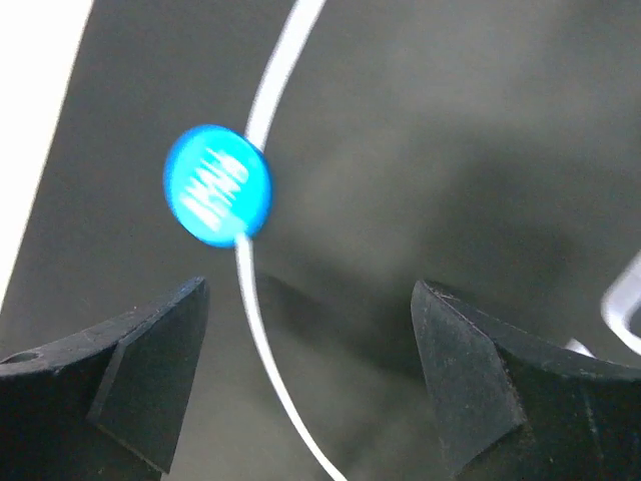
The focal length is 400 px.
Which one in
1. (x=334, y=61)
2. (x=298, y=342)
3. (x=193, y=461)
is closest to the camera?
(x=334, y=61)

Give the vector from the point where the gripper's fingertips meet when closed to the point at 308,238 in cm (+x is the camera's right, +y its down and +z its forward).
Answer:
(-0.1, -1.9, 1.9)

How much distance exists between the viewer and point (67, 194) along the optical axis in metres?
0.213

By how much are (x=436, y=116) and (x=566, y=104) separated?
0.042m

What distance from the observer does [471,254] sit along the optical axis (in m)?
0.147

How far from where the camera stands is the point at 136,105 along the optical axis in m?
0.189

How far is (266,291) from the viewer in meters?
0.179

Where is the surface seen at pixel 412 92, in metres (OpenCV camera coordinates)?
(0.035, -0.054, 0.146)

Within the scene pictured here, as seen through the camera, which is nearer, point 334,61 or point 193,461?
point 334,61

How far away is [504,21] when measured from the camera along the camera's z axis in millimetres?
133

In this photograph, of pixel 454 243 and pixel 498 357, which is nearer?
pixel 498 357

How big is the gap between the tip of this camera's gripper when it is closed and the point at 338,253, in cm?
2.3

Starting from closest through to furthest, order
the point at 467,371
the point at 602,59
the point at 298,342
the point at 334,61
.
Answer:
the point at 467,371
the point at 602,59
the point at 334,61
the point at 298,342

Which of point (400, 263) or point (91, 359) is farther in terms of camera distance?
point (400, 263)

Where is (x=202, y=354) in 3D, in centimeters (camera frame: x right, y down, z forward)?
(-5.8, 5.7, 19.6)

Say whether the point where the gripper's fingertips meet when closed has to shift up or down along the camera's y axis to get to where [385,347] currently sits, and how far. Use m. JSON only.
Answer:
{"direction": "down", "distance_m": 0.026}

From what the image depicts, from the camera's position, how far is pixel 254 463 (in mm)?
194

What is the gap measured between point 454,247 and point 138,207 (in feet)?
0.495

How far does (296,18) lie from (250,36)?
0.070ft

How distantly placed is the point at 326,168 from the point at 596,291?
107 mm

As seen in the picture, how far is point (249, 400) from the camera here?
19.0 cm

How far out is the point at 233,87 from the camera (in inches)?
6.71

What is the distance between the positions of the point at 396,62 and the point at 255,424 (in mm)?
173

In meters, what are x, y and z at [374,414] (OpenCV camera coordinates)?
(0.024, 0.075, 0.169)

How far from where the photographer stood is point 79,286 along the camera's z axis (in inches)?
8.63

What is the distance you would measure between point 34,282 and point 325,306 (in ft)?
0.599

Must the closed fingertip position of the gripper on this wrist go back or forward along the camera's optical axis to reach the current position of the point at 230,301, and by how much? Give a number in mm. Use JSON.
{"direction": "forward", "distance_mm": 37}
